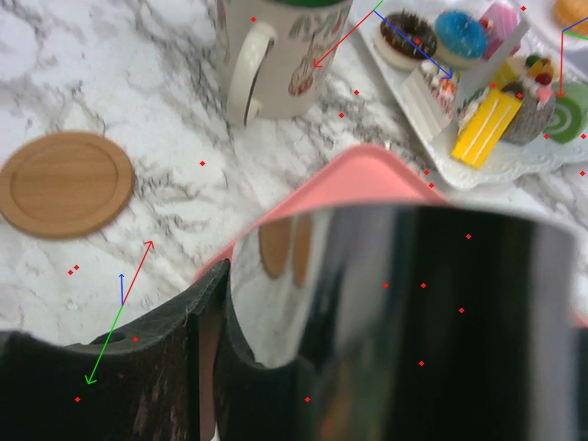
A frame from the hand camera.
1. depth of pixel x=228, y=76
302 mm from the camera.
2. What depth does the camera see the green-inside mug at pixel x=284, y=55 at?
Its depth is about 264 mm.
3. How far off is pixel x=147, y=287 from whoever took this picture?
Close to 246 mm.
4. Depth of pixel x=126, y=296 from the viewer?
The camera is 241 mm from pixel x=126, y=296.
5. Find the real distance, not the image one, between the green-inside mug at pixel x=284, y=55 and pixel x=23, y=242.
~225 mm
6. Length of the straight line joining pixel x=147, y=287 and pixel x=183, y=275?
Around 25 mm.
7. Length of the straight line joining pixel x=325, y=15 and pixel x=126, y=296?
approx 234 mm
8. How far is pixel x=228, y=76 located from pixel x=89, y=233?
Estimated: 166 mm.
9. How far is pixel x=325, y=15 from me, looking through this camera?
The camera is 245 mm from pixel x=325, y=15.
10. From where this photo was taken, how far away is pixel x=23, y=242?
242 mm.
